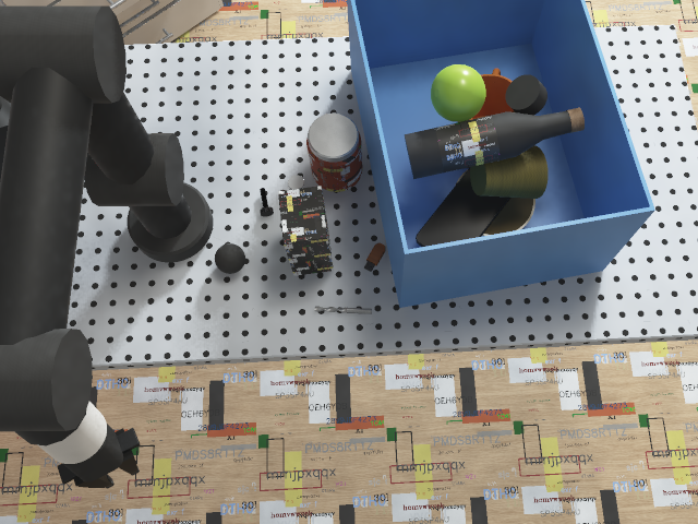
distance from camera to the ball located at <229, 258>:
105cm
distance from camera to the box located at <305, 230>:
97cm
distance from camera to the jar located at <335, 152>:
103cm
